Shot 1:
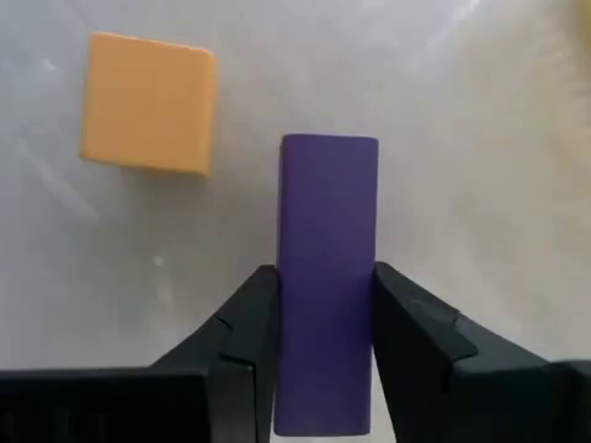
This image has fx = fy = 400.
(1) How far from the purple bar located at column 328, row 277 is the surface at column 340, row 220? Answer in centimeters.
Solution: 1.4 centimeters.
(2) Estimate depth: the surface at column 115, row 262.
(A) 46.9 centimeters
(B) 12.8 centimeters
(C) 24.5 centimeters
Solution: B
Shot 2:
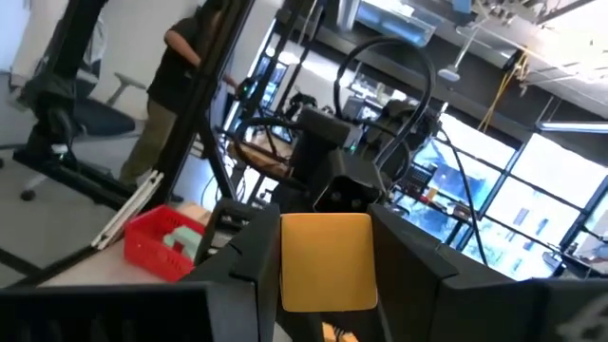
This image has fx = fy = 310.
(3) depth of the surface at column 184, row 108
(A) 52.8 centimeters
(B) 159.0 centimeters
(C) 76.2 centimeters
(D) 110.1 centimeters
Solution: A
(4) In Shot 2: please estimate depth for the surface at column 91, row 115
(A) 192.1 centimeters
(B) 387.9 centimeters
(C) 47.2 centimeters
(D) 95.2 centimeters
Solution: A
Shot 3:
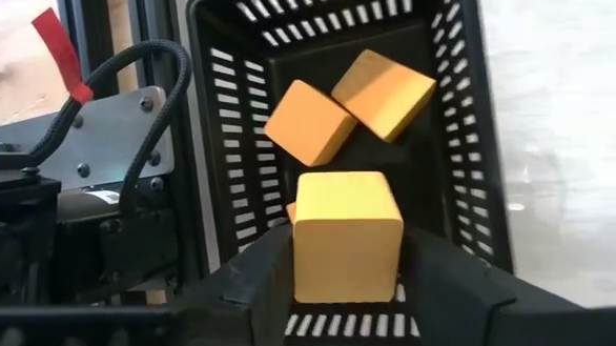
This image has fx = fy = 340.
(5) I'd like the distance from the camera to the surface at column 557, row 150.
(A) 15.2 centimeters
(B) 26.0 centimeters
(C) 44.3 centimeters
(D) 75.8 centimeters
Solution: A
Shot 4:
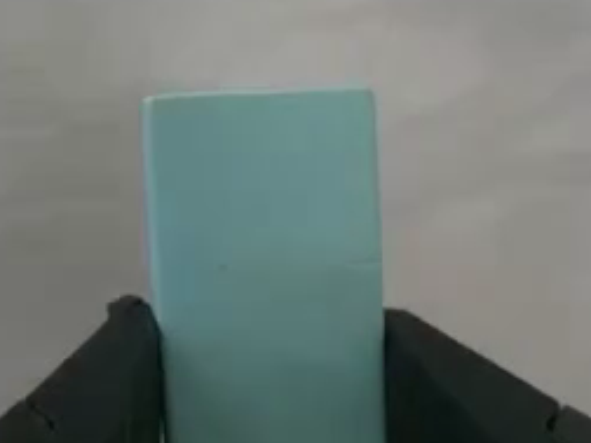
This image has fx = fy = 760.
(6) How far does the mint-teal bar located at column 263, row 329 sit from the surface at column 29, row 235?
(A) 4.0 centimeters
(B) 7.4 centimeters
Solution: B
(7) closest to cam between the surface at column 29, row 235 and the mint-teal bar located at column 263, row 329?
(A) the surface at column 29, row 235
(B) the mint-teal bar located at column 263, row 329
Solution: B
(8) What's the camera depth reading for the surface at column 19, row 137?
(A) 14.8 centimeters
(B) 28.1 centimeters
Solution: A
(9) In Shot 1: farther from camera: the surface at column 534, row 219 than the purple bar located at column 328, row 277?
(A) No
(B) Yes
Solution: B
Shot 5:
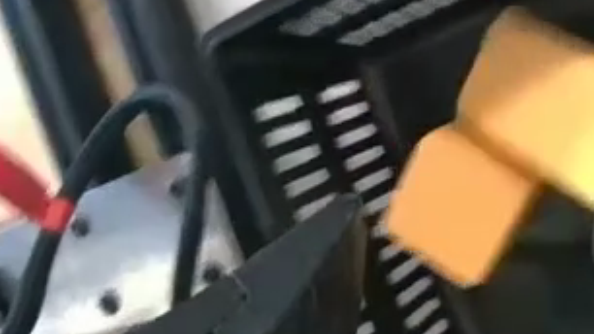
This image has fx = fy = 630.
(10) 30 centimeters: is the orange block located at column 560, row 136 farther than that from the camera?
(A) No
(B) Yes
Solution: A
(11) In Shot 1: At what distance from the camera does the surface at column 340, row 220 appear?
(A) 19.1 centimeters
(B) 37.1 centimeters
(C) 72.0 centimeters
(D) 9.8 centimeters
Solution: D
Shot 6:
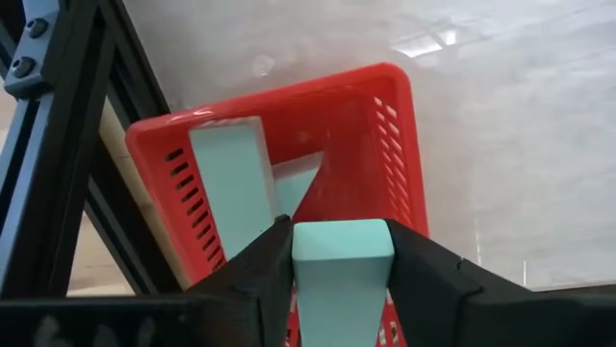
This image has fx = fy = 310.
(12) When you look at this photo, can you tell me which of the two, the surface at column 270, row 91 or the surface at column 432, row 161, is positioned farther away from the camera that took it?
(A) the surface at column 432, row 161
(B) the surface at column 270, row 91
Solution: A
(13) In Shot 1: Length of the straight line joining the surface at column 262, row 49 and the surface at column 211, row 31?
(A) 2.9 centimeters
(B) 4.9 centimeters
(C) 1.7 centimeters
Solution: C
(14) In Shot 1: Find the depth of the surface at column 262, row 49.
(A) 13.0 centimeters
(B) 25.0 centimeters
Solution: A
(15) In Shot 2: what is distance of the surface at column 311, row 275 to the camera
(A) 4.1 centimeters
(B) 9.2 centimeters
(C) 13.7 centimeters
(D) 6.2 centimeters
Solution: B
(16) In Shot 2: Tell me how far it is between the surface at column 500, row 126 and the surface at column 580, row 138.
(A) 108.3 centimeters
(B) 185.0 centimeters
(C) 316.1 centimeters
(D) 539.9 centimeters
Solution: A
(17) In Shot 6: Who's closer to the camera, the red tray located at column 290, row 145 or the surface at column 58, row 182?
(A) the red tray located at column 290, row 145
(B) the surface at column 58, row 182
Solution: B
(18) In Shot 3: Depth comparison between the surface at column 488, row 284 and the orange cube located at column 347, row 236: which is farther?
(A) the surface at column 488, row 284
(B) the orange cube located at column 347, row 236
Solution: B
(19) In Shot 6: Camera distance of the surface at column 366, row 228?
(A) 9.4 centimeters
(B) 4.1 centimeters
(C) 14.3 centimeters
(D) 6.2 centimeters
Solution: A
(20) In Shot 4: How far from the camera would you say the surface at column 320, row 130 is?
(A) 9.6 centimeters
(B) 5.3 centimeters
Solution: A
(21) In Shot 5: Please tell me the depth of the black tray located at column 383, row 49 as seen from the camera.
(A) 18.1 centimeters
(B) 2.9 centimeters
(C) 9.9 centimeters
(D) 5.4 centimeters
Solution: A
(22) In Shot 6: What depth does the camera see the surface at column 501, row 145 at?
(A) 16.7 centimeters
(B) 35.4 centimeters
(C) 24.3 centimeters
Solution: A
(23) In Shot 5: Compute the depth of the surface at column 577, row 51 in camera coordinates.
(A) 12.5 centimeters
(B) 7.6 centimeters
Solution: A
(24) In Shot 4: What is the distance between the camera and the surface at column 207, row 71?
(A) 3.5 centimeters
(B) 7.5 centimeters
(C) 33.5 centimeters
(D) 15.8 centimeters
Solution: D
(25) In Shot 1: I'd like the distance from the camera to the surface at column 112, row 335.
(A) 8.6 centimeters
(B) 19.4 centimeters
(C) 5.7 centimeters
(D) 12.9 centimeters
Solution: D
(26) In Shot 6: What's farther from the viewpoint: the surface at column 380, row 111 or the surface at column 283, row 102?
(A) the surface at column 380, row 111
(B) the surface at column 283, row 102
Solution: A
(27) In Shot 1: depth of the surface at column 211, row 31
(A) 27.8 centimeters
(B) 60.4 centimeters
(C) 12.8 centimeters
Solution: C
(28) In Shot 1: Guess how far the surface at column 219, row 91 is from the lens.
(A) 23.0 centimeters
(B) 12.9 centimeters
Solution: B
